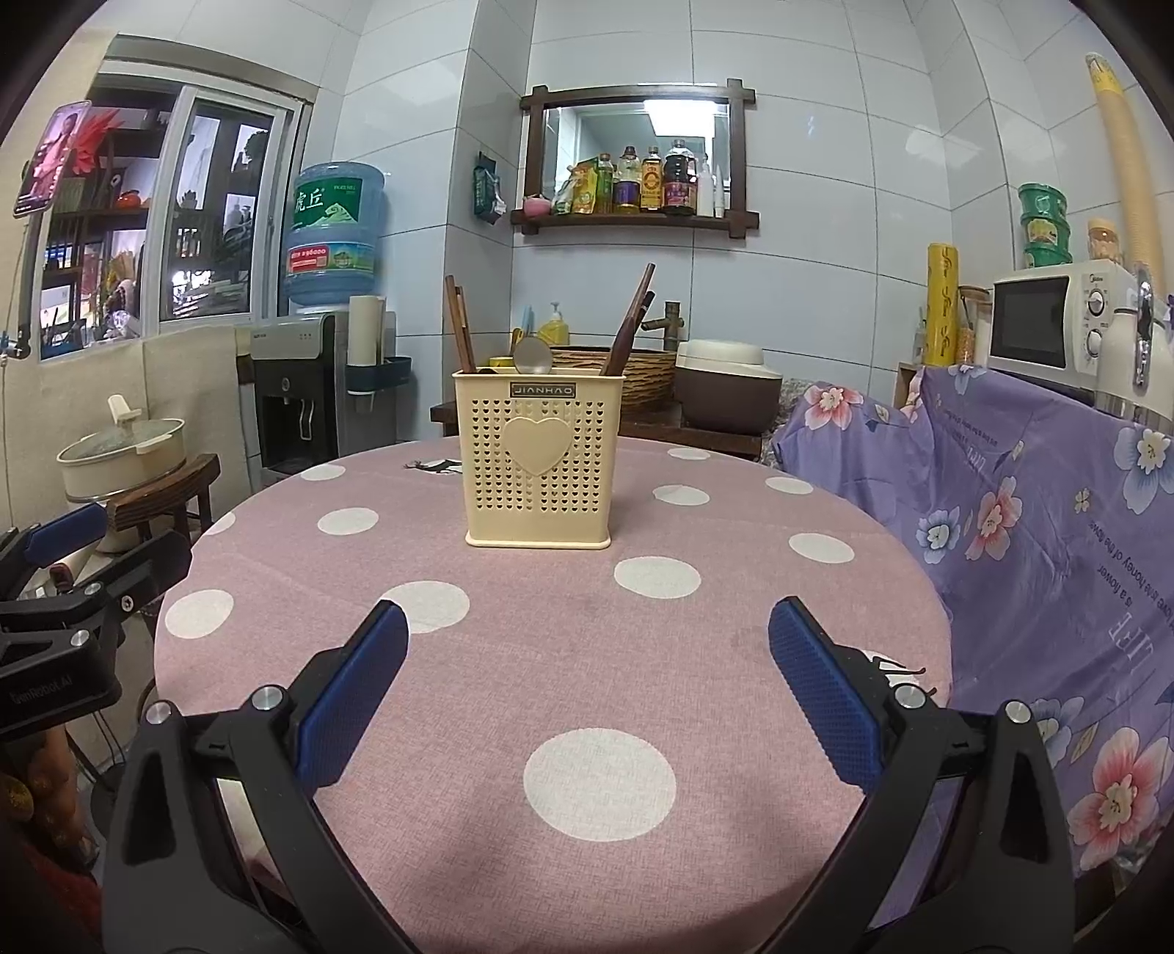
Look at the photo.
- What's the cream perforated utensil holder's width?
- 128 mm.
